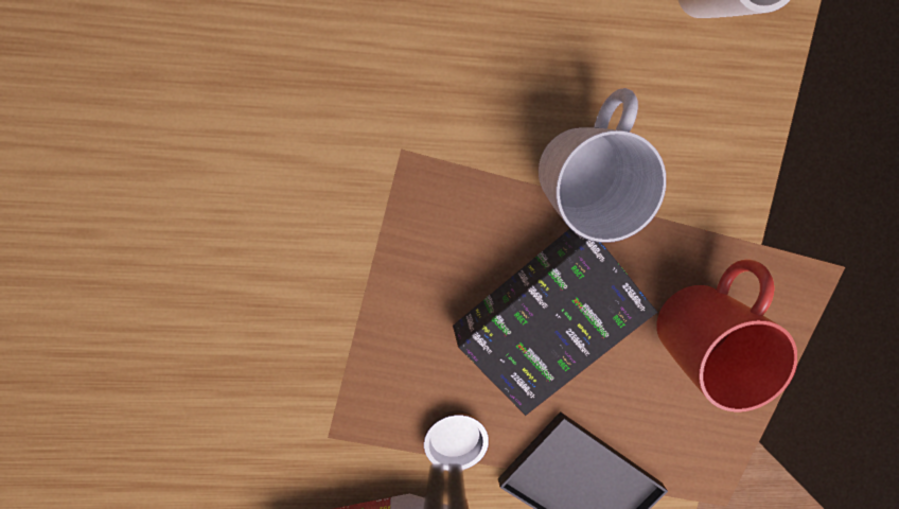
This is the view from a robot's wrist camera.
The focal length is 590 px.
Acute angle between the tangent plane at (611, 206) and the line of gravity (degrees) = 6
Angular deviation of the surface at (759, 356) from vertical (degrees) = 3
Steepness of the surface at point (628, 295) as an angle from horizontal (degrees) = 0
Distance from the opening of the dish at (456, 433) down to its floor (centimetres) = 1.2
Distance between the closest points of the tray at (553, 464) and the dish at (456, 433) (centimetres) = 3.8
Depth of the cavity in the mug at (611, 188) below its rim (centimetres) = 7.4
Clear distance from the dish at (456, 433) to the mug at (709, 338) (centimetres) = 17.8
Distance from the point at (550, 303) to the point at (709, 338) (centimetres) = 12.3
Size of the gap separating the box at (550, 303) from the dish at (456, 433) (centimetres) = 4.2
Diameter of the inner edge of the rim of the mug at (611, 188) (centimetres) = 7.5
